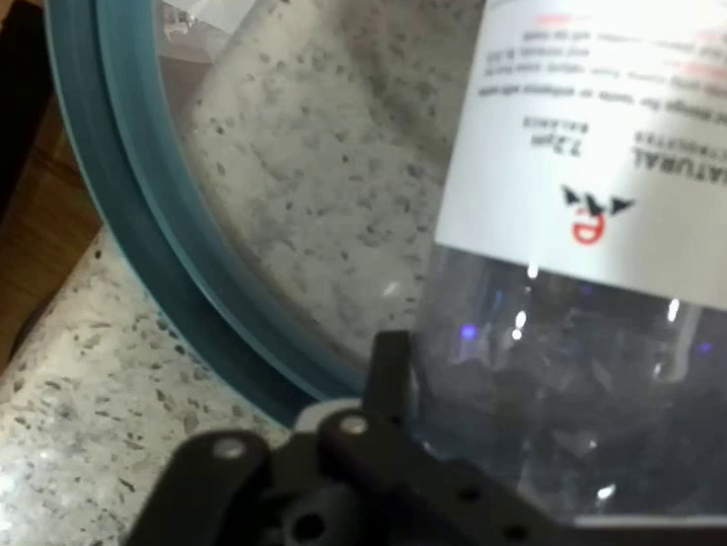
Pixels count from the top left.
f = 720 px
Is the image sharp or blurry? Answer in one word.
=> Blurry
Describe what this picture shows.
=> A black gripper is next to a clear bottle with a white label, with a blue-rimmed clear item on a speckled countertop.
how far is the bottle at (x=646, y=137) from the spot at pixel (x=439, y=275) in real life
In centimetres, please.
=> 4.7 cm
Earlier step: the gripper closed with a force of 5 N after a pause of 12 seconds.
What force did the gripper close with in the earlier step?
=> 5 N
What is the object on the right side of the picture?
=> It is a clear plastic bottle with a white label, seen upside down.
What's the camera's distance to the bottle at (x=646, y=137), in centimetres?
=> 11.5 cm
